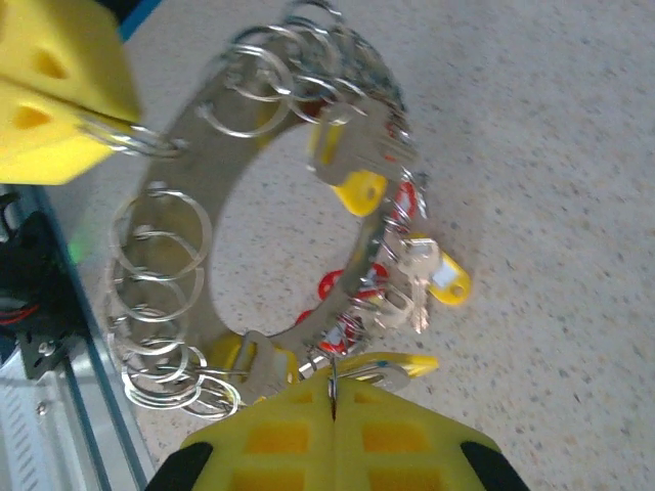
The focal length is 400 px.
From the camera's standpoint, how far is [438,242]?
24.2cm

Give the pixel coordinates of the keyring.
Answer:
(223, 199)

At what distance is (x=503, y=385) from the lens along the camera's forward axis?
0.658 ft

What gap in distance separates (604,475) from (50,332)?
42.0 centimetres

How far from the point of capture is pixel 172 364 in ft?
0.377

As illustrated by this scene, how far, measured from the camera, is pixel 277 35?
10.3 centimetres

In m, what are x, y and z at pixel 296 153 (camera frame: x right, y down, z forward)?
(-0.026, -0.076, 0.320)

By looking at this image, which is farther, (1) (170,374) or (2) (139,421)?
(2) (139,421)

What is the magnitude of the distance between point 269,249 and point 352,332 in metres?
0.108

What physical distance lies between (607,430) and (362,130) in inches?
6.75

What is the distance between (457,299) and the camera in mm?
223

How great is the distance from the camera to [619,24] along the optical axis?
0.241m

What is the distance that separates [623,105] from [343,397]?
244mm

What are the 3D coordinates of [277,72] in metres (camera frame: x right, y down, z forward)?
(-0.013, -0.045, 0.102)

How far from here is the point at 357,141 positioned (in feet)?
0.415

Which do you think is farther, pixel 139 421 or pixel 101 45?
pixel 139 421

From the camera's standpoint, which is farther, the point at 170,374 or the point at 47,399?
the point at 47,399

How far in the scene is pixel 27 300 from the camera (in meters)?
0.373
